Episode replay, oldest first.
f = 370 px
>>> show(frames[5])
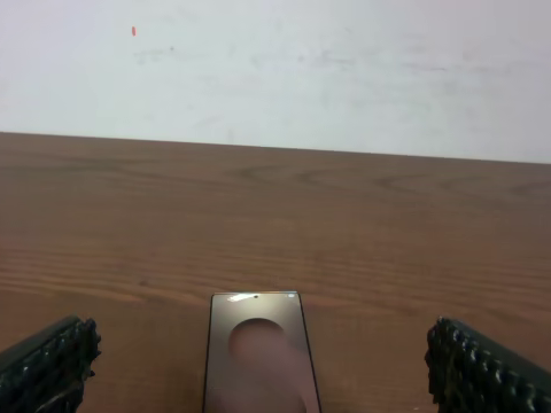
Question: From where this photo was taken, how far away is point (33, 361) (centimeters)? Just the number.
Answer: 7.4

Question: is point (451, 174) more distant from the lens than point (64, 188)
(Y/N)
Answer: Y

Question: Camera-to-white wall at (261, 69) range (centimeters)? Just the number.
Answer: 55.3

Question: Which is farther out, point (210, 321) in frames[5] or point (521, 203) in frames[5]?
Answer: point (521, 203) in frames[5]

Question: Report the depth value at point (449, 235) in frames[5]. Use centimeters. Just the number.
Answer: 43.2

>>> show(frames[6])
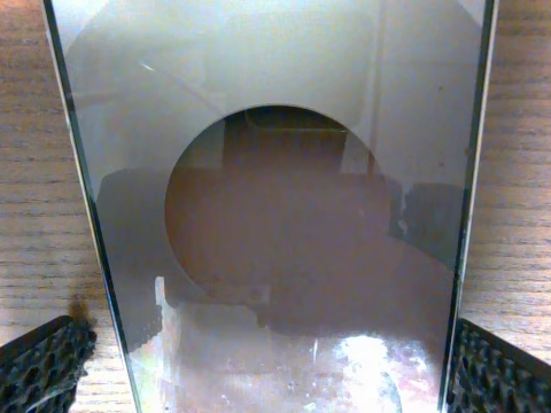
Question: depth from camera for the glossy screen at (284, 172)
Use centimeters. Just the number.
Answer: 7.6

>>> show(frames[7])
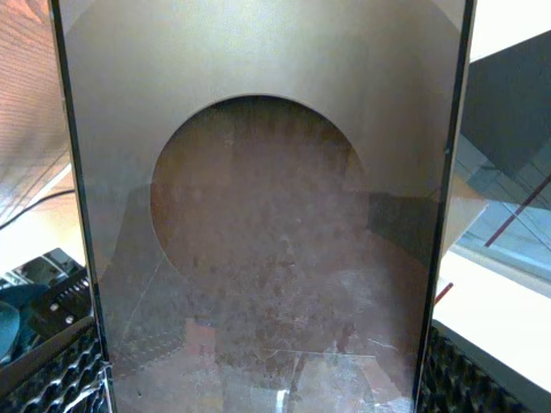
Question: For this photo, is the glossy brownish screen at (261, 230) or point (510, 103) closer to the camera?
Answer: glossy brownish screen at (261, 230)

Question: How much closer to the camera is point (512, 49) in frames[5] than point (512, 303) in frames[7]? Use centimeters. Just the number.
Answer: 109.0

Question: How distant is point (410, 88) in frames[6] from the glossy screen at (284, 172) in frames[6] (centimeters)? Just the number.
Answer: 2.9

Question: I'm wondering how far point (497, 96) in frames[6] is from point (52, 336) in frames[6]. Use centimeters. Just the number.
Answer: 11.1

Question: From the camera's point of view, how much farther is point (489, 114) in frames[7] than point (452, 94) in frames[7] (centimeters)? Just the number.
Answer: 79.2

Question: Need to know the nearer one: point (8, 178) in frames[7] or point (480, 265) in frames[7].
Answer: point (8, 178) in frames[7]

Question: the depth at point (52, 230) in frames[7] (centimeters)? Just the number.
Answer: 73.4

